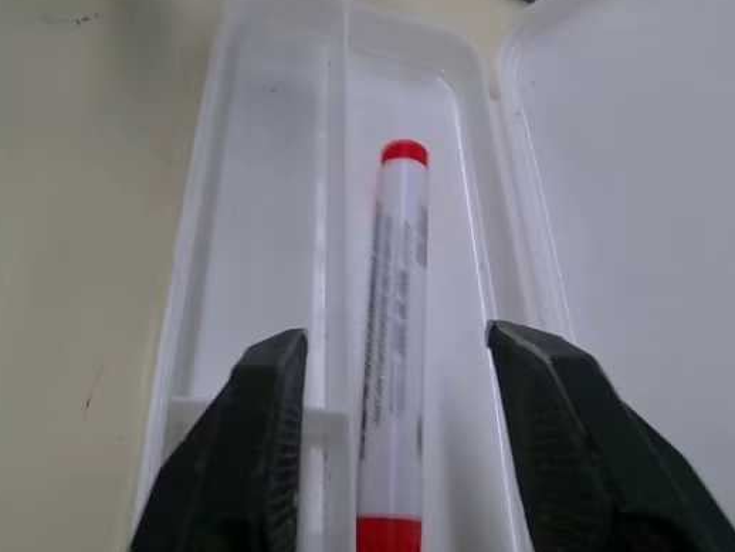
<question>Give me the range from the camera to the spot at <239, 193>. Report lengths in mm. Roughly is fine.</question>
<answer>158 millimeters</answer>
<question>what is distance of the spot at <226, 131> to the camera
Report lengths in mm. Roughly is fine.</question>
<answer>168 millimeters</answer>
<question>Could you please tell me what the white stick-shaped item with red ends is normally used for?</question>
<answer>Writing or drawing</answer>
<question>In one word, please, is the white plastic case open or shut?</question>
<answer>Open</answer>
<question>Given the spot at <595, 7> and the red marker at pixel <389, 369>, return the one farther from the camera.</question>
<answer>the spot at <595, 7></answer>
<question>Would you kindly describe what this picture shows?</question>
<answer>A white marker with red ends lies in a compartment of an open white plastic case on a beige surface, with two black gripper fingers in the foreground.</answer>
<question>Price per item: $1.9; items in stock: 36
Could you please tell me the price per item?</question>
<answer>$1.9</answer>
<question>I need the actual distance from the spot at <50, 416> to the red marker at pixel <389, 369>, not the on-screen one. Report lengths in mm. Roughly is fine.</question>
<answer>76 millimeters</answer>
